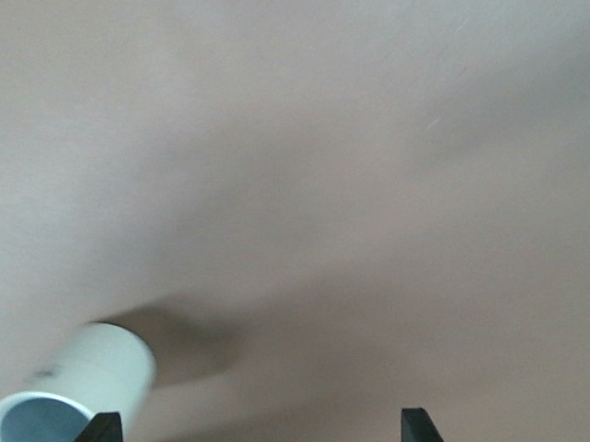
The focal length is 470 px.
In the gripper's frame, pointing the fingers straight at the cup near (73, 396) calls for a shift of 0.133m to the left and 0.055m down.
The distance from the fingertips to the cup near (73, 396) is 0.199m.
